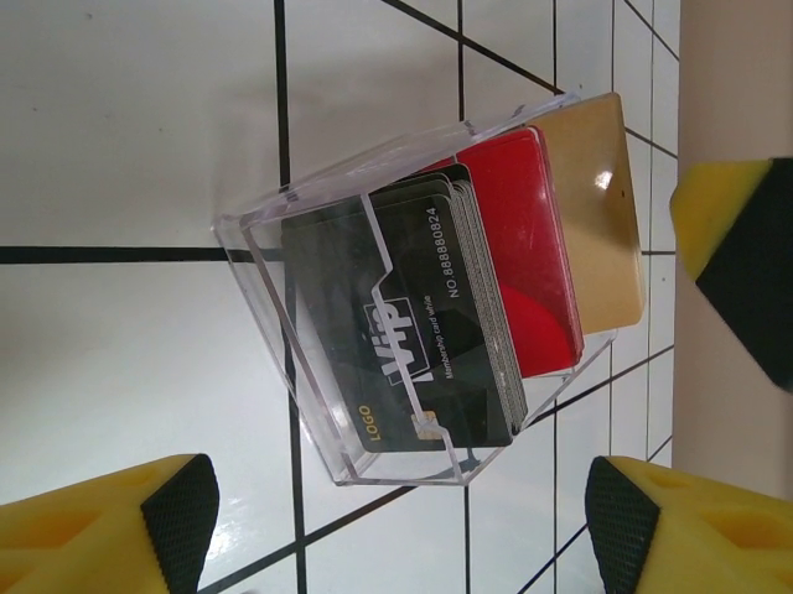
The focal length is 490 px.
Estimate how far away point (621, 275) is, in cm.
17.7
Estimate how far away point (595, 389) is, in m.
0.36
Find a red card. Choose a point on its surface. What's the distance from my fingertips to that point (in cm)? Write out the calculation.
Where the fingertips would meet: at (401, 478), depth ≈ 9.4 cm
Red card: at (508, 166), depth ≈ 15.2 cm
Ahead = object depth - fingertip depth = 15.2 - 9.4 = 5.8 cm
Right of the fingertips ≈ 3.4 cm
Down from the fingertips ≈ -7.6 cm
Total distance = √(ahead² + right² + down²) = √(5.8² + 3.4² + (-7.6)²) = 10.1 cm
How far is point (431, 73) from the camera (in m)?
0.21
